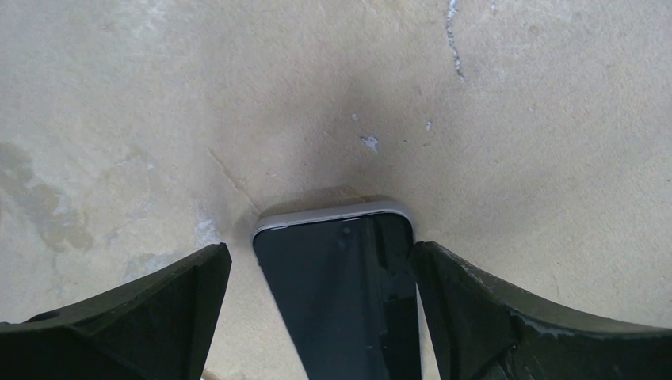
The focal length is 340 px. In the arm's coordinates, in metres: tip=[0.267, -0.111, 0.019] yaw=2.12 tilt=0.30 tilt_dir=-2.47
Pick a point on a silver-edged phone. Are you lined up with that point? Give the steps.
Silver-edged phone: at (341, 294)
Where the gripper would land: (323, 248)
Gap right in the picture ≈ 0.008 m
Gap up in the picture ≈ -0.029 m
Picture right, in the arm's axes = (cos(yaw), sin(yaw)) = (cos(2.12), sin(2.12)) = (-0.522, 0.853)
Picture up, in the arm's axes = (-sin(yaw), cos(yaw)) = (-0.853, -0.522)
Move = gap right * picture right + gap up * picture up = 0.008 * (-0.522, 0.853) + (-0.029) * (-0.853, -0.522) = (0.021, 0.022) m
Goal = tip + move = (0.267, -0.111) + (0.021, 0.022) = (0.288, -0.089) m
Distance to move = sqrt(0.021^2 + 0.022^2) = 0.030 m
Lined up (within 0.02 m)? 0.030 >= 0.02, so no
